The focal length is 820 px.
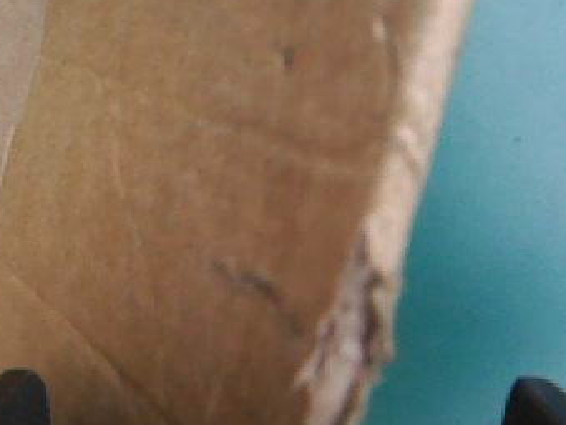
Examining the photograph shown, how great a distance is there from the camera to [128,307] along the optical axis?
0.119 m

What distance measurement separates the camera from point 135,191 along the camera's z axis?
12.4 centimetres

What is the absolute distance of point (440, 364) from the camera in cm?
18.1

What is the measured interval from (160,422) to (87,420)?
0.075 feet

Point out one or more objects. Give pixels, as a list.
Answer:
- box wall (218,108)

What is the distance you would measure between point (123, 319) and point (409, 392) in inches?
3.34

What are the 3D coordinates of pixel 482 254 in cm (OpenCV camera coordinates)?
(4.3, 0.9, 17.8)

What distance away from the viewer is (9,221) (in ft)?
0.571

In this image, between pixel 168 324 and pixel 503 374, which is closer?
pixel 168 324

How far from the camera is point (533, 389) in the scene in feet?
0.374

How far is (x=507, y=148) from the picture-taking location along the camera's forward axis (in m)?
0.176

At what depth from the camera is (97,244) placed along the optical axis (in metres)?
0.132

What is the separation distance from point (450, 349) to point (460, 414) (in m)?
0.014

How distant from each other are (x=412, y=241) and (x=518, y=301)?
0.084 ft

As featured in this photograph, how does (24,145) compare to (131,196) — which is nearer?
(131,196)

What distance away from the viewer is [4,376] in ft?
0.373

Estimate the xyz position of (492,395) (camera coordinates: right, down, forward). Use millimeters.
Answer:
(45, 40, 180)

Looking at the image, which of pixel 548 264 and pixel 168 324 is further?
pixel 548 264
